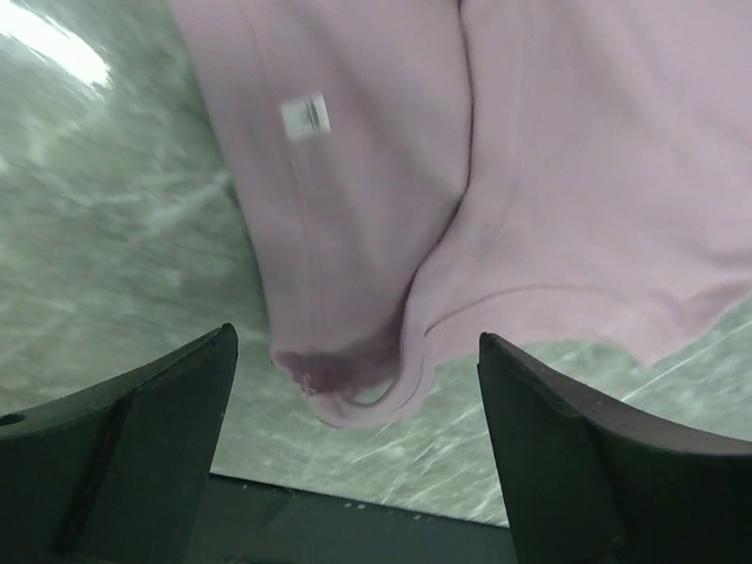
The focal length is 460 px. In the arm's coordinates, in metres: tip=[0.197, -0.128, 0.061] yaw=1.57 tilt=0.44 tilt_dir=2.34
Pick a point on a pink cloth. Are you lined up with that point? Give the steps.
Pink cloth: at (529, 175)
Spot straight below the gripper: (320, 262)
Error right in the picture ~ 0.091 m
Error up in the picture ~ 0.029 m
Picture right, in the arm's axes = (cos(yaw), sin(yaw)) = (cos(1.57), sin(1.57)) = (0.001, 1.000)
Picture up, in the arm's axes = (-sin(yaw), cos(yaw)) = (-1.000, 0.001)
Move = error right * picture right + error up * picture up = 0.091 * (0.001, 1.000) + 0.029 * (-1.000, 0.001) = (-0.029, 0.091) m
Goal = tip + move = (0.197, -0.128) + (-0.029, 0.091) = (0.168, -0.037) m
Distance to move = sqrt((-0.029)**2 + 0.091**2) = 0.096 m
Lined up (within 0.02 m)? 0.096 >= 0.02, so no
